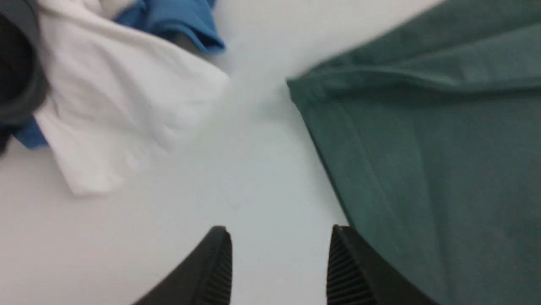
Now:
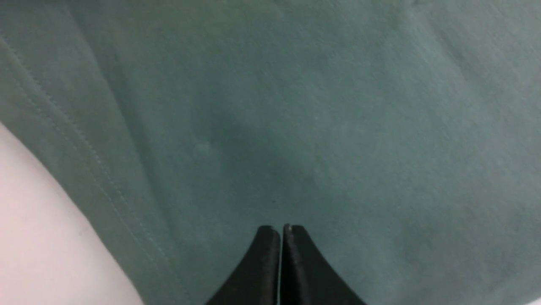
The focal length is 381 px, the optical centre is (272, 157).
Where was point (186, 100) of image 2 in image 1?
[484, 195]
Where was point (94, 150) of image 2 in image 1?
[396, 221]
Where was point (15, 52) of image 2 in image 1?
[351, 141]
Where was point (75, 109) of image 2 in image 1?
[387, 188]
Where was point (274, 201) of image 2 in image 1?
out of view
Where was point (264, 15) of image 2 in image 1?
out of view
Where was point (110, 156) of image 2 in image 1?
[408, 229]
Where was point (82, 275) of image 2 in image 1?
out of view
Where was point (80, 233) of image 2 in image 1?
hidden
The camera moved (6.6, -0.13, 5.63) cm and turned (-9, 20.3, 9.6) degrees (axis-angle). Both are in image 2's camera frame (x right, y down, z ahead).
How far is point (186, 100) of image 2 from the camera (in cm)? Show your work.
Same point in image 1: (484, 195)
Lens distortion: small
Corrected for the turn = (484, 195) rotated by (9, -20.3, -9.6) degrees = (330, 112)
Shift in x = 330 - 186 = 144 px
Pixels from centre = 330 - 272 = 58 px
Depth = (focal length · move right - pixels from centre · move ahead) / shift = (381 · 6.6 - 58 · 5.63) / 144 = (2514.6 - 326.54) / 144 = 2188.06 / 144 = 15.2 cm
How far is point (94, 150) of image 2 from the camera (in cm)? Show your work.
Same point in image 1: (396, 221)
Lens distortion: small
Corrected for the turn = (396, 221) rotated by (9, -20.3, -9.6) degrees = (260, 149)
Shift in x = 260 - 94 = 166 px
Pixels from centre = 260 - 272 = -12 px
Depth = (focal length · move right - pixels from centre · move ahead) / shift = (381 · 6.6 - (-12) · 5.63) / 166 = (2514.6 - (-67.56)) / 166 = 2582.16 / 166 = 15.6 cm
